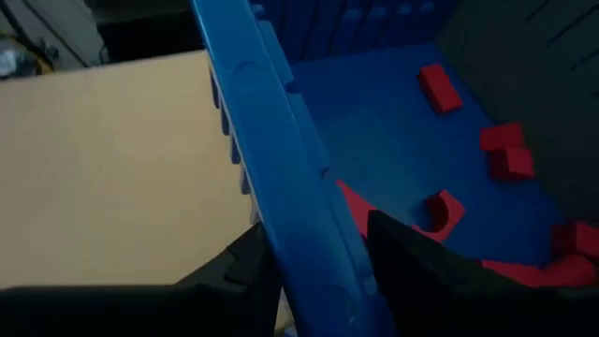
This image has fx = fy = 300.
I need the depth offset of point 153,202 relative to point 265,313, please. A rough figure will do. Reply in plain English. by 25 cm
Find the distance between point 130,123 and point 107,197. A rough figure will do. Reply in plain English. They're about 10 cm apart.
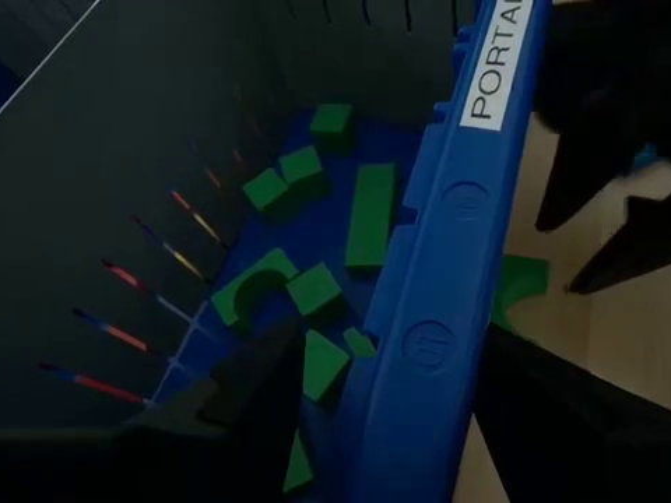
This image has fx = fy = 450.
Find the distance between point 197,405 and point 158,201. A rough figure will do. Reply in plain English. They're about 22 cm apart.
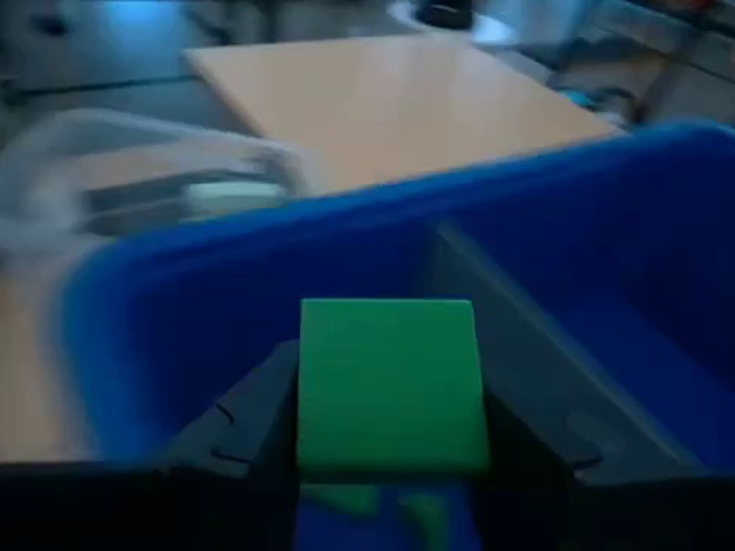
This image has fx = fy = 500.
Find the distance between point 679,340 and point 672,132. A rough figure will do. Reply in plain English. They're about 21 cm apart.
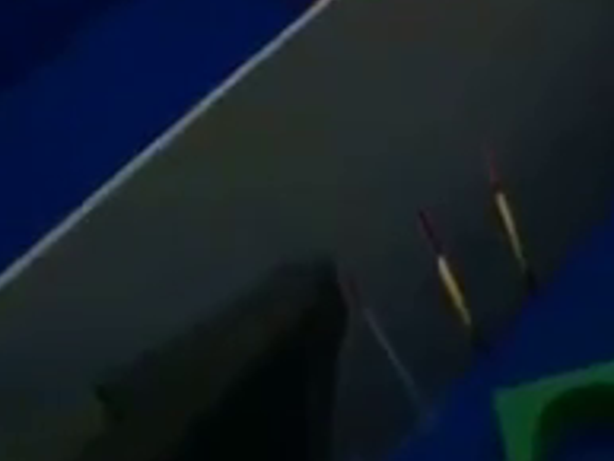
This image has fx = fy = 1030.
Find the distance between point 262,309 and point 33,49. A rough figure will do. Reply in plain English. They're about 51 cm apart.
